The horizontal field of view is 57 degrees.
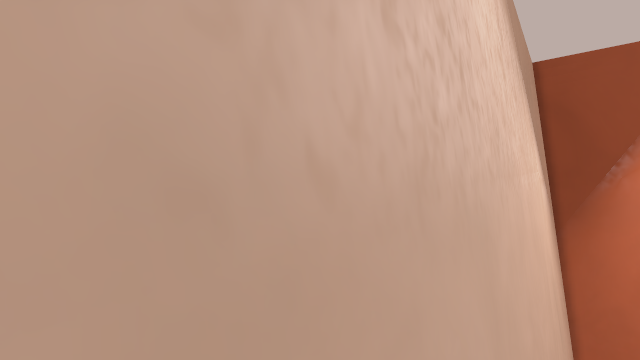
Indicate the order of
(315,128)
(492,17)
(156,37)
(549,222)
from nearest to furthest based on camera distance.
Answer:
(156,37)
(315,128)
(492,17)
(549,222)

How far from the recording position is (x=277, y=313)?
0.721 feet

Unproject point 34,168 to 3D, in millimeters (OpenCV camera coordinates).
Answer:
(-62, -2, 130)

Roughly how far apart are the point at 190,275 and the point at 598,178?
8.239ft

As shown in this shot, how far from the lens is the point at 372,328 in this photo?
31.0cm

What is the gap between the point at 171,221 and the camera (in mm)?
170

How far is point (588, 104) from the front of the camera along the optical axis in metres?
2.439

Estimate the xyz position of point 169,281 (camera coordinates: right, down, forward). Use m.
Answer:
(-0.042, 0.028, 0.166)

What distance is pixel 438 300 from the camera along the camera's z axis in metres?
0.449

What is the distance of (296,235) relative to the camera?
9.56 inches

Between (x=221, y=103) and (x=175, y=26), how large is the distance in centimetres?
3.1

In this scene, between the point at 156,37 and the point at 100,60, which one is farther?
the point at 156,37

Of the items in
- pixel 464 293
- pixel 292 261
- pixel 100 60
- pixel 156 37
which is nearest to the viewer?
pixel 100 60

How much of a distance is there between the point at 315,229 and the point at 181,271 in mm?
97

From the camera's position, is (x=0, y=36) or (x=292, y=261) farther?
(x=292, y=261)

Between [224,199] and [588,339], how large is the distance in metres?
2.512

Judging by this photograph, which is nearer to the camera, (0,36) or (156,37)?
(0,36)

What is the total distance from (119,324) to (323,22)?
0.202m

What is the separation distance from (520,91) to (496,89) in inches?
24.48

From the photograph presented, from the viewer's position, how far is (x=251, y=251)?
209 mm

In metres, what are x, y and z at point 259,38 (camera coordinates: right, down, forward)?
(-0.024, -0.056, 0.236)

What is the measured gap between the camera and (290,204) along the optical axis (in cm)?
24.2

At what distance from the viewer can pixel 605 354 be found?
2.339m
